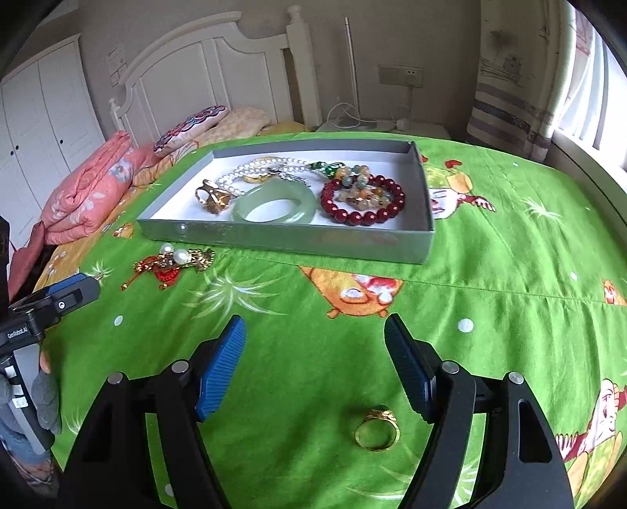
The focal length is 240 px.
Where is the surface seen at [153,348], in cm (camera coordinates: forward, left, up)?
(14.1, 12.1, -6.6)

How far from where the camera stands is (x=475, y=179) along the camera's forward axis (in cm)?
23.3

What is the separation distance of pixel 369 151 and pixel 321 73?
819 millimetres

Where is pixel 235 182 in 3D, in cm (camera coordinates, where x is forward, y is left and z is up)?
(28.5, 10.2, 9.7)

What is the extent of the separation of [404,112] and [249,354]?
1029mm

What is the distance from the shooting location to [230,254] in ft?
0.642

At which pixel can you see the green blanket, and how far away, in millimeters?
[510,255], 152 millimeters

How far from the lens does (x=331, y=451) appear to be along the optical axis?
0.300ft

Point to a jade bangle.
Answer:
(274, 204)

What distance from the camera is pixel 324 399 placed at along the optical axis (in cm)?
11.2

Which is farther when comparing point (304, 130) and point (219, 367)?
point (304, 130)

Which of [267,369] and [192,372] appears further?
[267,369]

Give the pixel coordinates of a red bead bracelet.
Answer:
(368, 218)

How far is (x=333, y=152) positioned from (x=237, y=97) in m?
0.968

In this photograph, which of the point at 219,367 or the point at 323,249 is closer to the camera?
the point at 219,367

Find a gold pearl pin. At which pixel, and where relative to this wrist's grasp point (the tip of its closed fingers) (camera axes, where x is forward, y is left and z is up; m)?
(173, 262), offset (0.063, 0.131, 0.033)

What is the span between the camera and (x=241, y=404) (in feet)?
0.373

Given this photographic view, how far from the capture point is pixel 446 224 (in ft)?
0.610

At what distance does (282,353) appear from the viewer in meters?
0.134

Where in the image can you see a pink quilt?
[90, 192]

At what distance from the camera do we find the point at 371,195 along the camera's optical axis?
0.203 meters

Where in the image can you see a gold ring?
(377,429)

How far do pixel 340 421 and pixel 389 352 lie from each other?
45 mm
